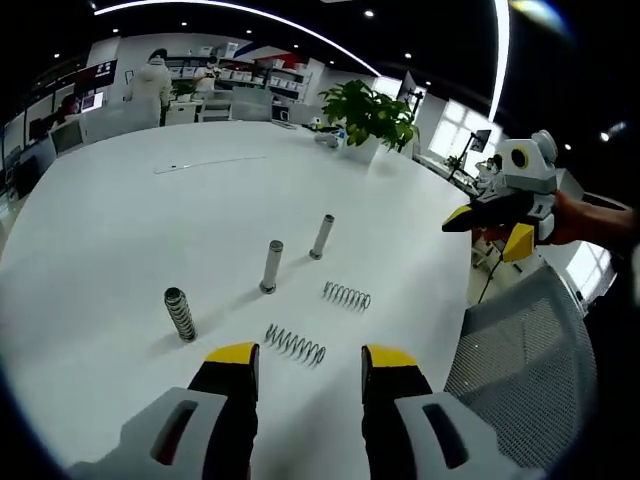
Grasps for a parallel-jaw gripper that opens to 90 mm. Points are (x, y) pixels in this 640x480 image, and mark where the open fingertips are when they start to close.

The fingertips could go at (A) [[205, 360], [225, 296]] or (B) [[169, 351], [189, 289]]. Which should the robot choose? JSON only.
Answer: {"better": "B", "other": "misses"}

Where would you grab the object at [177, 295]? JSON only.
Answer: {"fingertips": [[175, 337], [189, 301]]}

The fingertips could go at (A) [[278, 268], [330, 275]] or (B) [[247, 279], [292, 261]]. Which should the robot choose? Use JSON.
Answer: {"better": "B", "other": "finger_hits_object"}

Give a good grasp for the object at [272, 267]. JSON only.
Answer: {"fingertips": [[244, 264], [299, 274]]}

